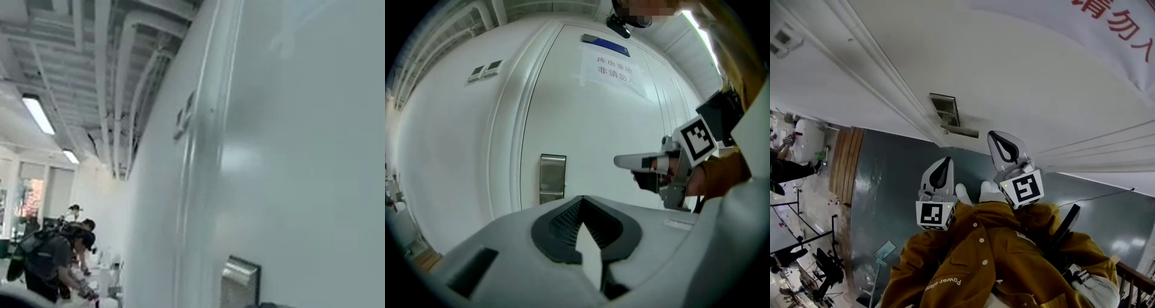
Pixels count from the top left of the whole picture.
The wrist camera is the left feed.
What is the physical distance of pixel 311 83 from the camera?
0.587ft

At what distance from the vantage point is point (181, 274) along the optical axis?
1.129ft

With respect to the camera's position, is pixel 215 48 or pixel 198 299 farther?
pixel 215 48

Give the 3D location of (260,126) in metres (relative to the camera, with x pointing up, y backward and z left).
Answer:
(0.033, -0.249, -0.075)

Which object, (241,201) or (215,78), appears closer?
(241,201)

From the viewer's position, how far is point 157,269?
58.9 centimetres

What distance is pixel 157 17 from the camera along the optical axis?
1.169 m

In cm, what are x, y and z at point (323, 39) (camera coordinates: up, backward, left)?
(10.9, -17.6, -10.9)

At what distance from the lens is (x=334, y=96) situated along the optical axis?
14.7cm

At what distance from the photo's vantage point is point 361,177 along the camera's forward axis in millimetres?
109

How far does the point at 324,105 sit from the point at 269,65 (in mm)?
130

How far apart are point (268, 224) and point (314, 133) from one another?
9.3cm

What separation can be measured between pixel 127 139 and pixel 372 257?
2.754m

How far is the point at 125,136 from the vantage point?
8.706ft

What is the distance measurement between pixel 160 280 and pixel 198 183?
0.336 m

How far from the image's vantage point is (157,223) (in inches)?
26.89

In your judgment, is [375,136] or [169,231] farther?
[169,231]
